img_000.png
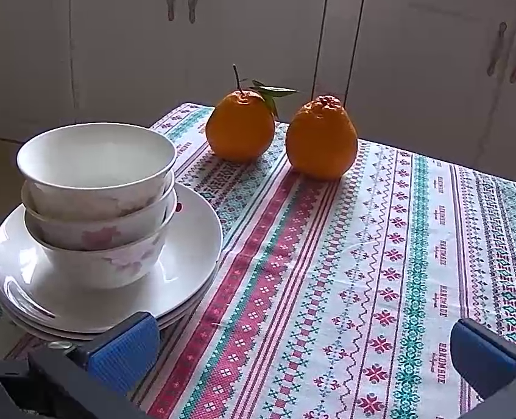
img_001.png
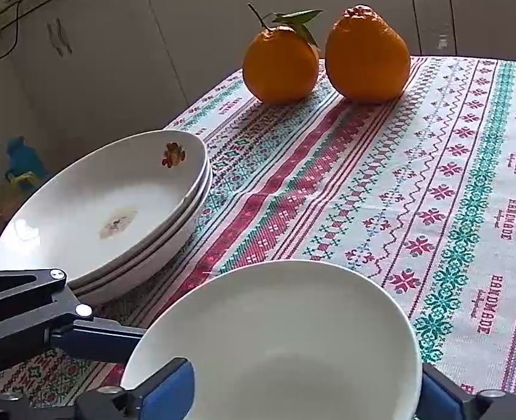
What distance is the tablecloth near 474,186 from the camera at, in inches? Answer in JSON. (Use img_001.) {"value_in": 11.4}
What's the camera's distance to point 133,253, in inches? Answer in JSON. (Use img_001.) {"value_in": 10.2}
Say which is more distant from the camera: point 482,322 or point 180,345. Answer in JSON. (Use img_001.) {"value": "point 482,322"}
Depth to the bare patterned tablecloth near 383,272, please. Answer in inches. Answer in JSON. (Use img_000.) {"value_in": 15.6}
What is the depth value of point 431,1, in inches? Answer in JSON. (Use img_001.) {"value_in": 36.6}
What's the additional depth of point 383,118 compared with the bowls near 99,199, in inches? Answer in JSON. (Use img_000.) {"value_in": 35.3}
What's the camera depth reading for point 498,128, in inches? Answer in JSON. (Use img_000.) {"value_in": 42.2}
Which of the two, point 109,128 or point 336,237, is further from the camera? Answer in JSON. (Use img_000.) {"value": "point 336,237"}
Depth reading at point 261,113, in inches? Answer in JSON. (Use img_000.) {"value_in": 20.0}
